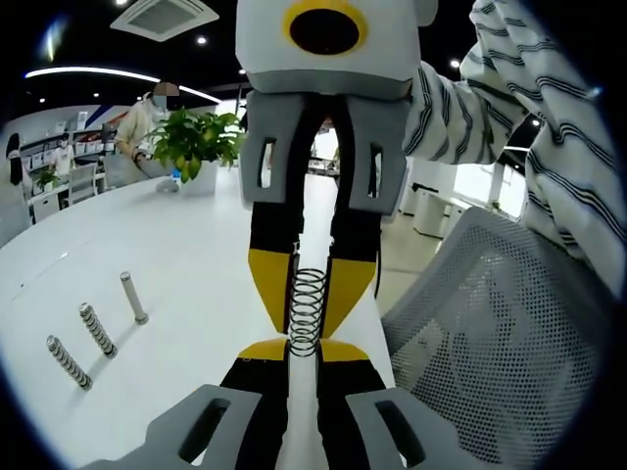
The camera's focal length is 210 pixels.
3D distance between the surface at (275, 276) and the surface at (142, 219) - 20in
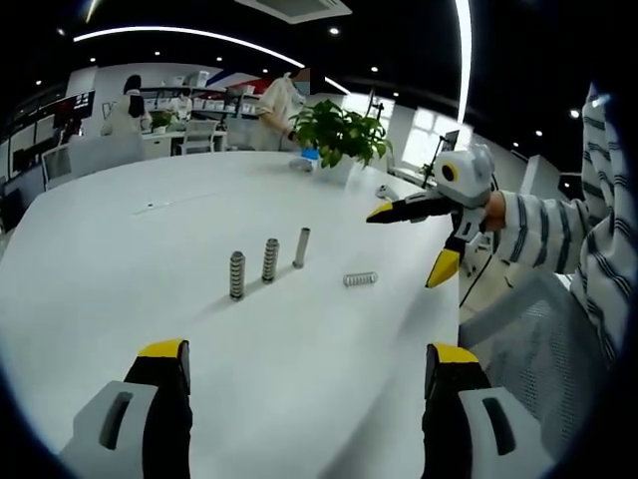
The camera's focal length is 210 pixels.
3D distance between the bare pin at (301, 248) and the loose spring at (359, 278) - 4in
